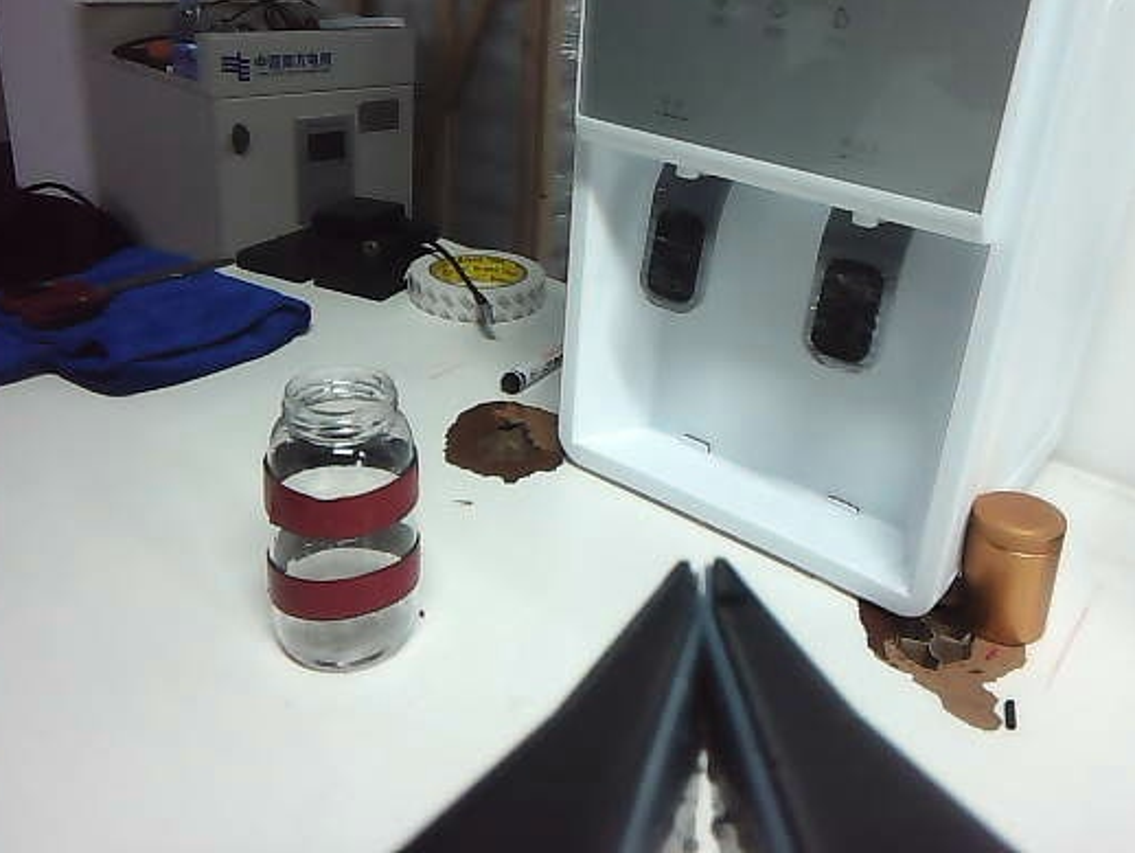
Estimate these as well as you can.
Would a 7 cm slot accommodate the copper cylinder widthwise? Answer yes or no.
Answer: Yes
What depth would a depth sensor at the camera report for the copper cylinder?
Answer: 49.8 cm
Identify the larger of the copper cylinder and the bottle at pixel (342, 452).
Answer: The bottle
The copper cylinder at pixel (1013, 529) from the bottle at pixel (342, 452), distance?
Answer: 32.1 cm
